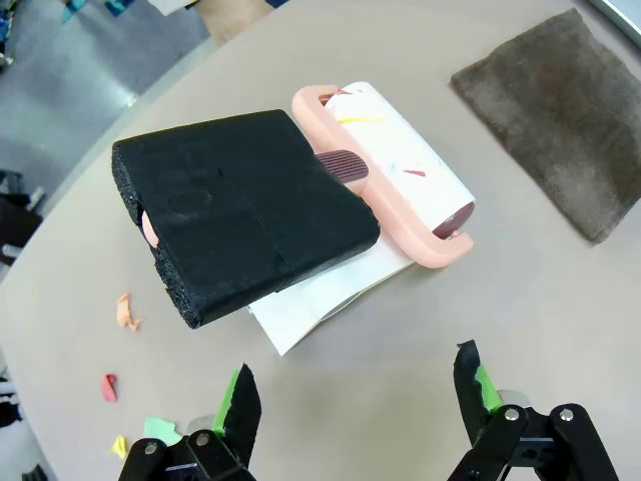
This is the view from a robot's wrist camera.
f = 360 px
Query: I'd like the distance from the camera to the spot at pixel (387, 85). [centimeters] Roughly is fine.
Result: 26
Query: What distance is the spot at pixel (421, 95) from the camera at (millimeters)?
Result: 258
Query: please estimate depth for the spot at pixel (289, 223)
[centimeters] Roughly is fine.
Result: 14
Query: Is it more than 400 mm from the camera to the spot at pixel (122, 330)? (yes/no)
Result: No
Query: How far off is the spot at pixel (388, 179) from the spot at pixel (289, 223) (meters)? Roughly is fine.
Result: 0.08
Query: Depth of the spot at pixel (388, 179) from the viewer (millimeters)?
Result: 193
